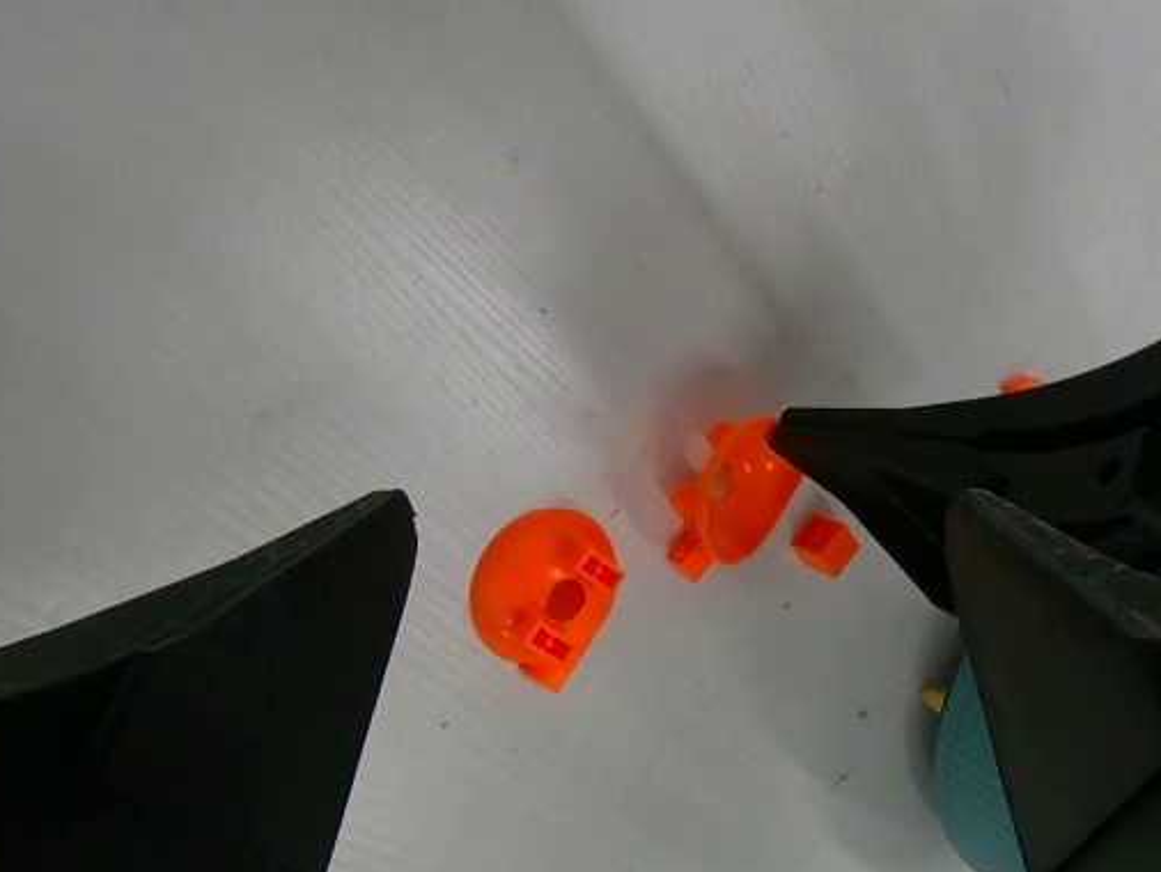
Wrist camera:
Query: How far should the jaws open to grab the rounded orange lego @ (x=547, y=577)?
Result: 42 mm
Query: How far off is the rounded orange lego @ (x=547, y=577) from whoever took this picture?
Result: 253 mm
